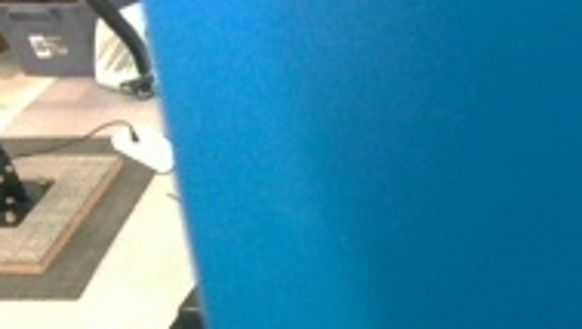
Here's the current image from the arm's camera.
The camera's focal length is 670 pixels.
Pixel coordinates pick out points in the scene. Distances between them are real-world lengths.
- need distance the spot at [155, 179] to the spot at [155, 155]
- 0.4 feet or so.
- Of the spot at [155, 155] and the spot at [1, 290], which has the smaller depth?
- The spot at [1, 290].
- quick q: the spot at [106, 244] farther from cam than the spot at [87, 50]? Return a boolean.
- false
- whats closer to the camera the spot at [263, 44] or the spot at [53, 195]
- The spot at [263, 44] is in front.
- Checking: how far is the spot at [155, 179] from my camera right now?
- The camera is 5.7 feet from the spot at [155, 179].
- Measure the straight-line distance from the spot at [106, 244] to the spot at [263, 44].
- approx 5.1 feet
- Could you work out the distance between the spot at [53, 195] and the spot at [87, 50]?
- It's about 2.3 feet.
